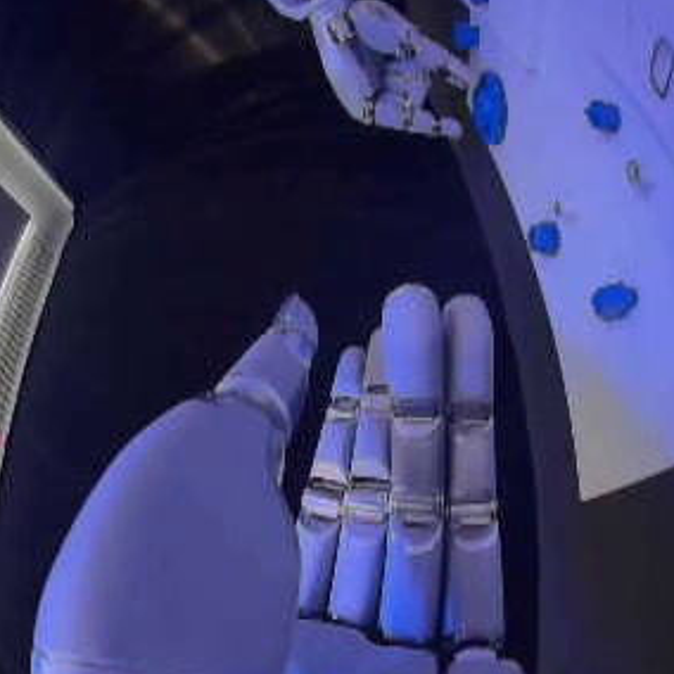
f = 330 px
| the spot at (323, 300) or the spot at (217, 157) farther away | spot at (217, 157) |
| the spot at (549, 378) distance to camera (cm) | 26.3 |
| distance between the spot at (207, 164) and the spot at (217, 157) (cm) | 4.4 |
| farthest of the spot at (390, 202) and the spot at (207, 164) | spot at (207, 164) |
| extra camera distance the spot at (202, 124) compared to the spot at (41, 468) (cm) | 48.5 |
